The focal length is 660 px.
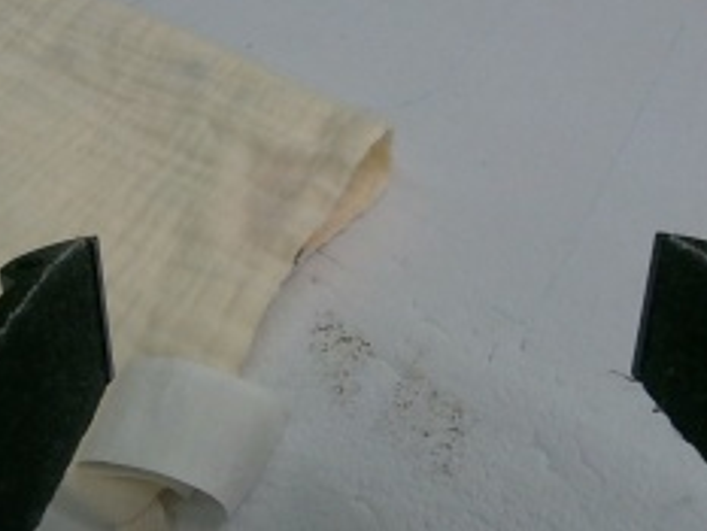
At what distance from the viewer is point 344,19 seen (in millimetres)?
286

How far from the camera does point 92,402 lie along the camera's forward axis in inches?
3.66

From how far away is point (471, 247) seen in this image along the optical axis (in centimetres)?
21.0

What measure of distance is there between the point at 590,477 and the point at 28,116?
0.21 meters

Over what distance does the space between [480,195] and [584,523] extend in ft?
0.35

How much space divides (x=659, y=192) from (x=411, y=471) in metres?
0.14

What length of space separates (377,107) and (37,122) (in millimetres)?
124

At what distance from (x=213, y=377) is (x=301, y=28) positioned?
176mm

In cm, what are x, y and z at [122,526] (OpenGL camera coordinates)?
(-5.2, -5.8, -14.5)

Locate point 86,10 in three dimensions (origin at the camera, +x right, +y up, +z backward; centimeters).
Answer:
(-10.2, 9.8, -24.2)

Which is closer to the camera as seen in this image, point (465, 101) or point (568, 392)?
point (568, 392)

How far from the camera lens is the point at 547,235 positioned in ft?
0.71

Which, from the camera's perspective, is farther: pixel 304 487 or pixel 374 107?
pixel 374 107

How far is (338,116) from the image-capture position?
0.686ft

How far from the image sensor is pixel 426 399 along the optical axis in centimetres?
17.5

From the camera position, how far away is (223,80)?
0.731 ft

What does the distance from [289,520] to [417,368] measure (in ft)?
0.17

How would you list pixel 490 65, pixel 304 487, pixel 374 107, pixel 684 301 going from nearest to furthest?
pixel 684 301, pixel 304 487, pixel 374 107, pixel 490 65

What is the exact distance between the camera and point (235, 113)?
215 millimetres

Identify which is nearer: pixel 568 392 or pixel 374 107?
pixel 568 392

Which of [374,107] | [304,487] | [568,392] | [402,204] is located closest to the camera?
[304,487]

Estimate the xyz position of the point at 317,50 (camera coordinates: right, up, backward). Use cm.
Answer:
(-1.5, 8.9, -27.0)

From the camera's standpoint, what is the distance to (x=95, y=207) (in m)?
0.20
